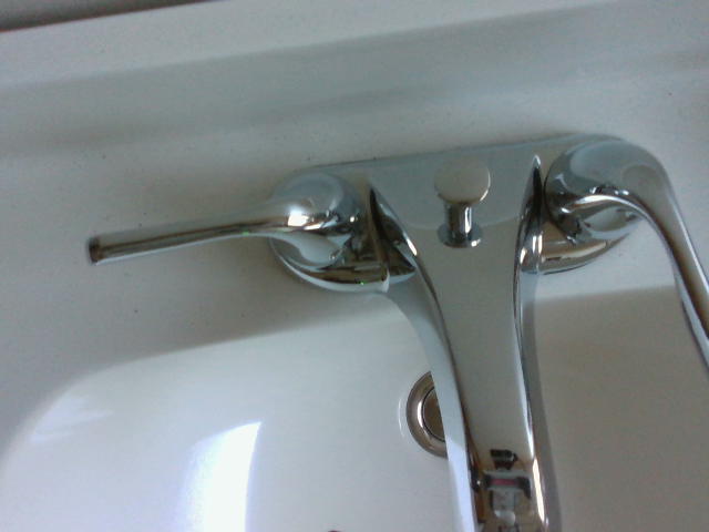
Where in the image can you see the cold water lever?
(626, 212)

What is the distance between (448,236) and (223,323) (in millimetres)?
102

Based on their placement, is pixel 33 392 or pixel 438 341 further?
pixel 33 392

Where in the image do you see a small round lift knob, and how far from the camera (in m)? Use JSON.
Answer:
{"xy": [462, 194], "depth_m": 0.218}

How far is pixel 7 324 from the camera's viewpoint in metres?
0.274

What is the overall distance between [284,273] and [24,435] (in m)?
0.125

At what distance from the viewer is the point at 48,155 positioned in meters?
0.273

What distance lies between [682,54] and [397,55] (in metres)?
0.115

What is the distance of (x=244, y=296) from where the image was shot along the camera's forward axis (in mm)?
270

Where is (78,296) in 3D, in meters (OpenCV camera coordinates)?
(-0.112, 0.015, 0.273)

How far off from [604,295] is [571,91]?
8.2cm

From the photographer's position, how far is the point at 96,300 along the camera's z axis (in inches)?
10.72

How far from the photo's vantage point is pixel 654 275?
26.6 cm

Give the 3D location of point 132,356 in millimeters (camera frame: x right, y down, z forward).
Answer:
(-90, 39, 273)

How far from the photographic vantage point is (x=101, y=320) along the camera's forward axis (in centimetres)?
27.2

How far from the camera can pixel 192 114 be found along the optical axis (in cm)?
26.3

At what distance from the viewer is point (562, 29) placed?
23.1 cm

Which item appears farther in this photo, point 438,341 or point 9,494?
point 9,494
